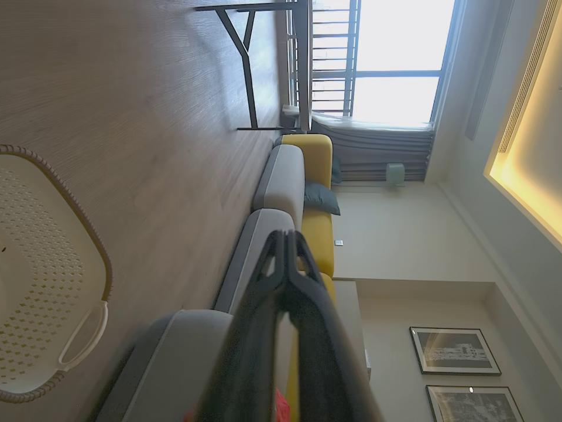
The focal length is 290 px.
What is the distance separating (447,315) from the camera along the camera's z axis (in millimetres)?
2784

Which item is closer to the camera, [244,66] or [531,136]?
[244,66]

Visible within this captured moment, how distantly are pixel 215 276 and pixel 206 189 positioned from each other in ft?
1.427

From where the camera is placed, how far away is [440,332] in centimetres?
265.0

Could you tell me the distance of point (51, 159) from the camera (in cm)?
55.3

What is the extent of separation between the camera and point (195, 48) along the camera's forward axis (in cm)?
114.5

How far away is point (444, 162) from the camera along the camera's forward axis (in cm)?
380.1

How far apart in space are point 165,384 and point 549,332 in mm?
2905

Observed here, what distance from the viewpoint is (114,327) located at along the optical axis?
0.737 meters

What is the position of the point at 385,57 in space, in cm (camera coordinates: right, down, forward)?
(127.3, -187.6, 336.7)

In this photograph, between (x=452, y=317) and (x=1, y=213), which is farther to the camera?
(x=452, y=317)

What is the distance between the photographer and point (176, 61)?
101.0cm

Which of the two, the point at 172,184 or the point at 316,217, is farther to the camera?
the point at 316,217

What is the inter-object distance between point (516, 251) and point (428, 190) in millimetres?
1564

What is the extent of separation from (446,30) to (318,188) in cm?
238.0

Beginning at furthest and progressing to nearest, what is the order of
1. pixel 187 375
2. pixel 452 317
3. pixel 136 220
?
pixel 452 317
pixel 136 220
pixel 187 375

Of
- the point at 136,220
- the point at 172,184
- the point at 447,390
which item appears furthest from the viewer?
the point at 447,390

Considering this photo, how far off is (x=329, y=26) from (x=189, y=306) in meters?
3.437

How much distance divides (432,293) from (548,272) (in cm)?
96.4

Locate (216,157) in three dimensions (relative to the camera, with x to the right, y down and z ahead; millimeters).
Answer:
(-317, -260, 1410)

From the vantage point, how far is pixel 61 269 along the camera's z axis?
1.644 ft

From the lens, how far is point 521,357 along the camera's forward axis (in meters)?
2.286

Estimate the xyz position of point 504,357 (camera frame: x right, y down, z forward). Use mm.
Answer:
(1989, 1306, 2428)
